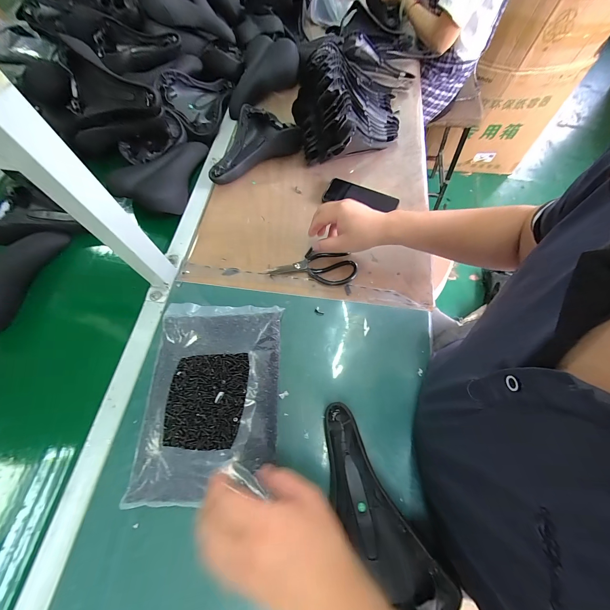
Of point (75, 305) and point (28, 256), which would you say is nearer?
point (28, 256)

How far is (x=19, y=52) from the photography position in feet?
2.71

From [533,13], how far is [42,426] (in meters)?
2.03

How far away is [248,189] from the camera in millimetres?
621

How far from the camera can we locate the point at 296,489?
0.26 metres

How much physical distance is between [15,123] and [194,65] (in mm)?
705

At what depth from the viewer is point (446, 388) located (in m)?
0.31

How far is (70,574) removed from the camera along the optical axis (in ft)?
1.13

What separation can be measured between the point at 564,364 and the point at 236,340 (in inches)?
15.27

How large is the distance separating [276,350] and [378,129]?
581 millimetres

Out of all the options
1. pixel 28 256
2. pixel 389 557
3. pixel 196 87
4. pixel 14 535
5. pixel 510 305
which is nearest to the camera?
pixel 510 305

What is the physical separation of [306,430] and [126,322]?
0.73 m

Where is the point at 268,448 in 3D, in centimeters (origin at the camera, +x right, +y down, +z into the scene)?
(-5.4, 21.2, 38.5)

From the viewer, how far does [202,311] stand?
1.585 ft

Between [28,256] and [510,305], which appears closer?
[510,305]

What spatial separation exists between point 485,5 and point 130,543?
137.8 cm

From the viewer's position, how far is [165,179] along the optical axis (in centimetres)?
57.0

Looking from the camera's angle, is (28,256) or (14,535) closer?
(14,535)

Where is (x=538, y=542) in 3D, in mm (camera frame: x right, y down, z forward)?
(132, 135, 148)

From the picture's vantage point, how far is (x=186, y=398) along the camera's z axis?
0.40m

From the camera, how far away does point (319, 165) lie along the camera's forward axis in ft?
2.12

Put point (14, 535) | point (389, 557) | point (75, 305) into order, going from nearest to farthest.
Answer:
point (389, 557) → point (14, 535) → point (75, 305)

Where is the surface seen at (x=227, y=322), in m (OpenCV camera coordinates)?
(-0.136, 0.031, 0.456)
